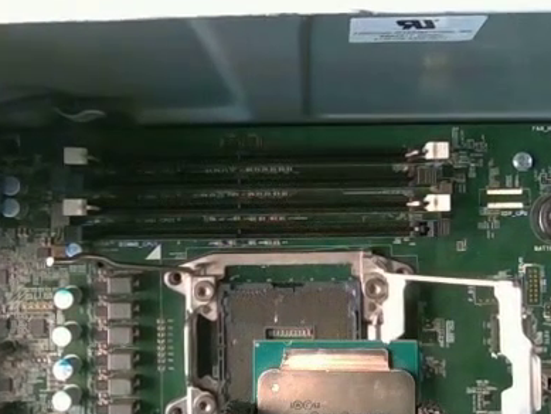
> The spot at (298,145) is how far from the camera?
23.5 cm.
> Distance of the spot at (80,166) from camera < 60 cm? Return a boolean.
True
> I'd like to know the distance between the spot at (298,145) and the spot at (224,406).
11.1 cm.
